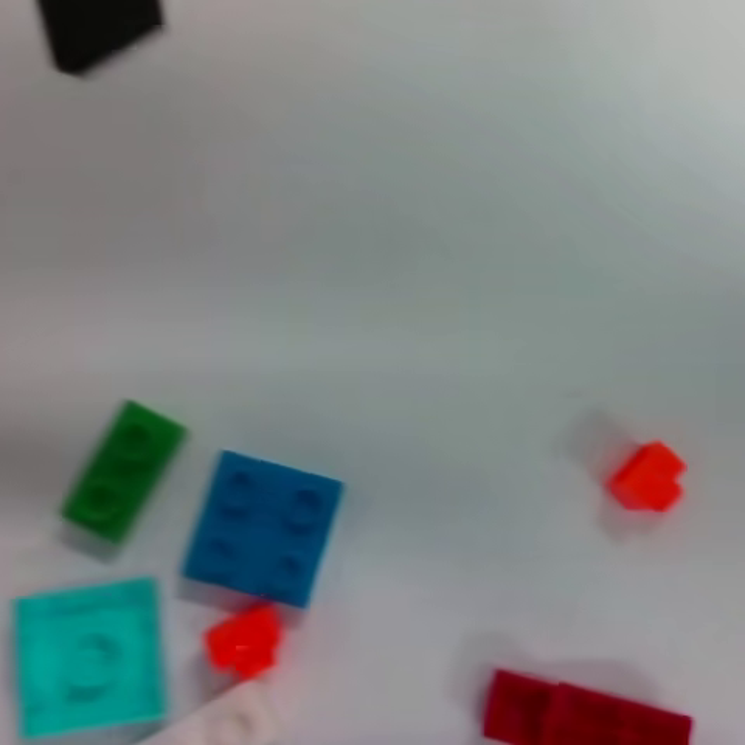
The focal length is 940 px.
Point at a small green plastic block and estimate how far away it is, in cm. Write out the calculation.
Position in the image: (112, 489)
Edge pixels: (88, 530), (157, 414)
Apparent span = √((157 - 88)² + (530 - 414)²) = 135 px
True span ≈ 3.1 cm
Depth = focal length × true span / apparent span = 940 × 3.1 / 135 = 21.6 cm
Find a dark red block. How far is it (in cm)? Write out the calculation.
Position in the image: (516, 697)
Edge pixels: (486, 701), (543, 716)
Apparent span = √((543 - 486)² + (716 - 701)²) = 59 px
True span ≈ 1.4 cm
Depth = focal length × true span / apparent span = 940 × 1.4 / 59 = 22.3 cm
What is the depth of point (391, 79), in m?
0.260
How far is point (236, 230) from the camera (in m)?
0.248
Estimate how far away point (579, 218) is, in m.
0.257
